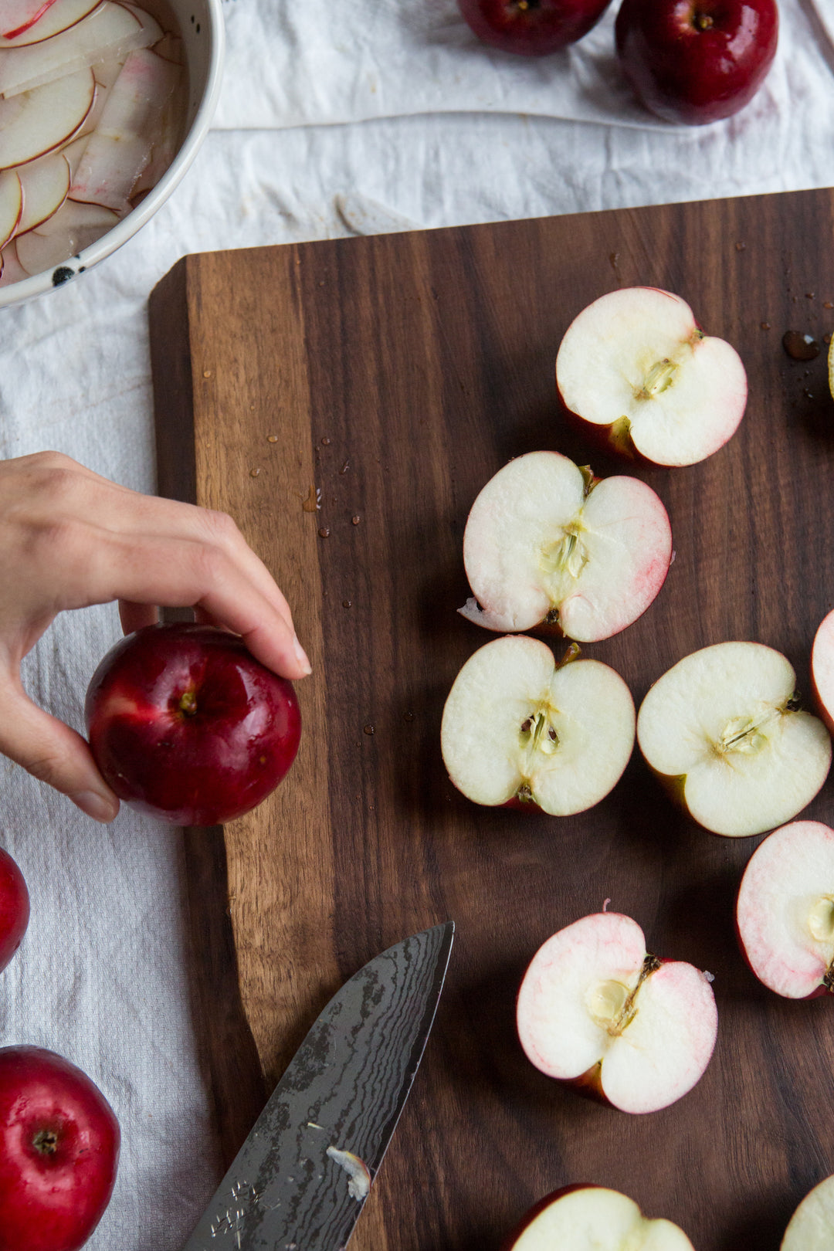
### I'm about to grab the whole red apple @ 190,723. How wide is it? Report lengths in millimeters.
70 mm

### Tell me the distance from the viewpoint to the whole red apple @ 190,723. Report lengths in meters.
0.501 m

